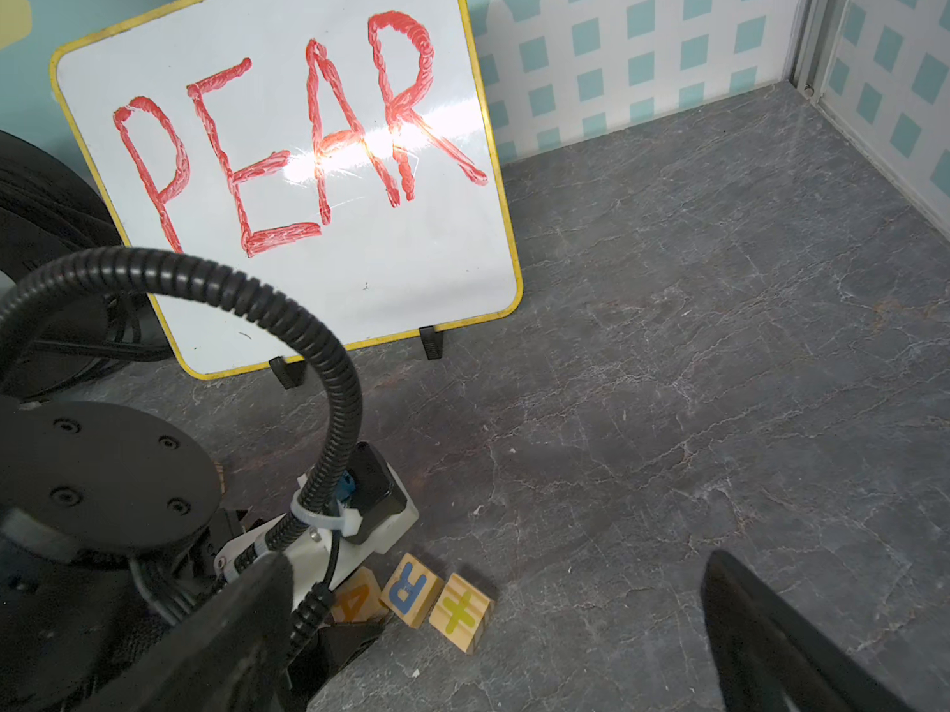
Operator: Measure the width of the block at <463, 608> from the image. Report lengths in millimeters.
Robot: 32
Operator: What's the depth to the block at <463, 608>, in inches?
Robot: 10.4
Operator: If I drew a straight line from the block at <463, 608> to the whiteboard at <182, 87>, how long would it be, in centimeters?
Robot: 42.8
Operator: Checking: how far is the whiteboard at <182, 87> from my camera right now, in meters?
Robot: 0.349
